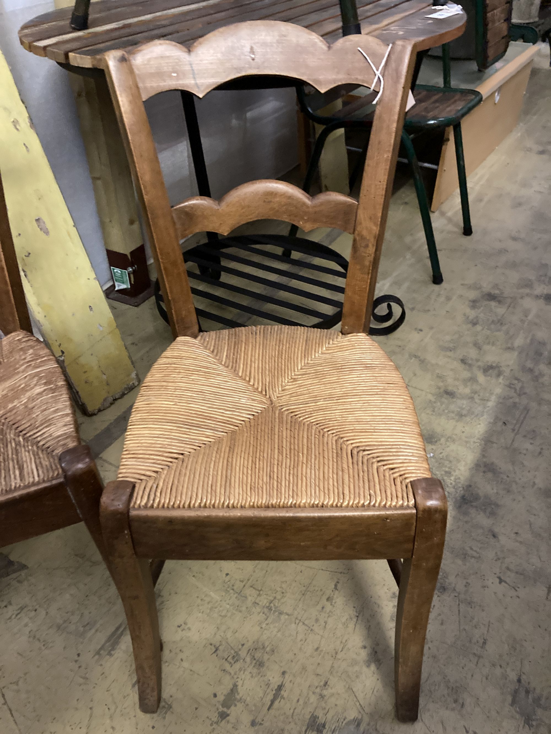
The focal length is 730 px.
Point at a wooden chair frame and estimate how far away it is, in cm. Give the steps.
Location: (224, 217)
Opposite edges: (255, 21), (404, 720)
Apparent size = √((404 - 255)² + (720 - 21)²) = 715 px
Real size ≈ 94.5 cm
Depth = focal length · real size / apparent size = 730 · 94.5 / 715 = 96.5 cm
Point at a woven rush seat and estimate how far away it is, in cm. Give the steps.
Location: (272, 425)
Opposite edges: (129, 425), (416, 423)
Apparent size = √((416 - 129)² + (425 - 423)²) = 287 px
Real size ≈ 36.6 cm
Depth = focal length · real size / apparent size = 730 · 36.6 / 287 = 93.1 cm
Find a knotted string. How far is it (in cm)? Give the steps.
Location: (377, 72)
Opposite edges: (376, 103), (390, 44)
Apparent size = √((390 - 376)² + (103 - 44)²) = 61 px
Real size ≈ 8.0 cm
Depth = focal length · real size / apparent size = 730 · 8.0 / 61 = 95.7 cm
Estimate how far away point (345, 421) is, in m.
0.937
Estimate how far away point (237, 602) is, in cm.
118.3
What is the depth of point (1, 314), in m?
1.096
